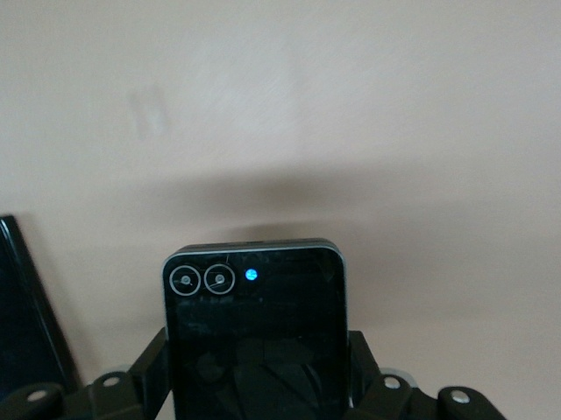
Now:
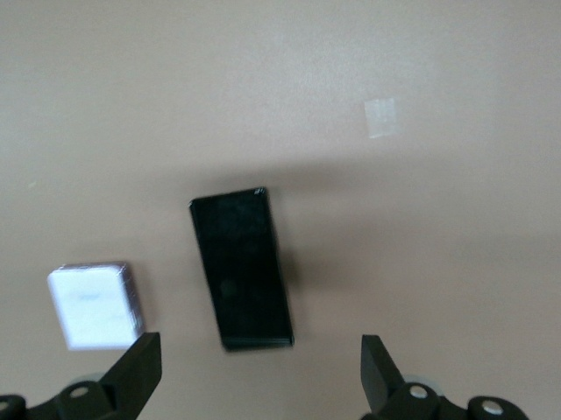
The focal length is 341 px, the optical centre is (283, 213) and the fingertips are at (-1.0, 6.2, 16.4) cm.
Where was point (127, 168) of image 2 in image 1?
out of view
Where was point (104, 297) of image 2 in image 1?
out of view
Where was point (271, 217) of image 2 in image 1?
[31, 256]
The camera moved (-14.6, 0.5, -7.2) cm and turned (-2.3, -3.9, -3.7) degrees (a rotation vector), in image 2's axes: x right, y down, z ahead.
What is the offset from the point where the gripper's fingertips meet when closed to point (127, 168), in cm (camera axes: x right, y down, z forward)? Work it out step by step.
Match in image 1: out of view, so can't triangulate
Estimated depth ≈ 30.7 cm
Right of the camera = (x - centre x) × depth / focal length = (127 - 283) × 30.7 / 341 = -14.0 cm
Down from the camera = (y - centre y) × depth / focal length = (168 - 213) × 30.7 / 341 = -4.1 cm
From the fingertips = (right, down, depth) - fingertips = (-14.0, -4.1, 30.7) - (-1.0, 6.2, 16.4) = (-13.0, -10.3, 14.3) cm
Between the fingers? no
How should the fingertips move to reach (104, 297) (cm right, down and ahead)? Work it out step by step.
Match in image 1: out of view, so can't triangulate
Estimated depth ≈ 32.9 cm
Right of the camera = (x - centre x) × depth / focal length = (104 - 283) × 32.9 / 341 = -17.3 cm
Down from the camera = (y - centre y) × depth / focal length = (297 - 213) × 32.9 / 341 = 8.1 cm
From the fingertips = (right, down, depth) - fingertips = (-17.3, 8.1, 32.9) - (-1.0, 6.2, 16.4) = (-16.3, 1.9, 16.5) cm
Between the fingers? no
